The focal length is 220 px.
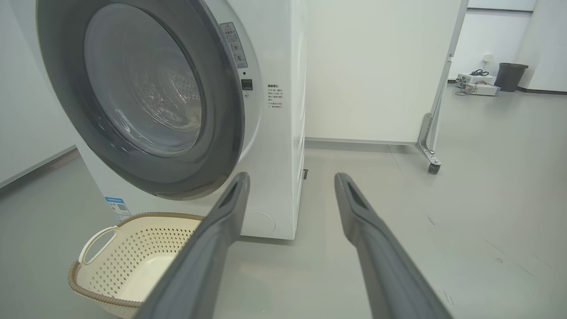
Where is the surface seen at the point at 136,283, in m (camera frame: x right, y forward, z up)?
(-0.382, 0.548, -0.278)

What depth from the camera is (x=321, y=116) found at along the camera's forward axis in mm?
1074

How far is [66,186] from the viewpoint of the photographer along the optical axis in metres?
0.953

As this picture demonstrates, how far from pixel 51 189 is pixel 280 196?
111.0 cm

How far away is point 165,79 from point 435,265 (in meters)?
0.826

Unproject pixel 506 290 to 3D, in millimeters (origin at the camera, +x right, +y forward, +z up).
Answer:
(561, 506, -286)

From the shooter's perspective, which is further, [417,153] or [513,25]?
[513,25]

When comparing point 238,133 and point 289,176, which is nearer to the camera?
point 238,133

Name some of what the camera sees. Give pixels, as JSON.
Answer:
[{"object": "grey warning sticker", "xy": [234, 44]}]

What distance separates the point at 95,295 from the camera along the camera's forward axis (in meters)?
0.392

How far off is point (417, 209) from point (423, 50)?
25.89 inches

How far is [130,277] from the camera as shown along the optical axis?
0.553 metres

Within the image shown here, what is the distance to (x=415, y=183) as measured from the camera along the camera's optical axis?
91.3 cm

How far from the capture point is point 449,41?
2.770 feet

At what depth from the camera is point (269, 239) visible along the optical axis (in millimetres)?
680

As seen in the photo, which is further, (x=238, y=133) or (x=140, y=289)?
(x=140, y=289)

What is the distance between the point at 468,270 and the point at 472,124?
4.724 feet

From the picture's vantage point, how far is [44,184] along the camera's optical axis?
37.93 inches
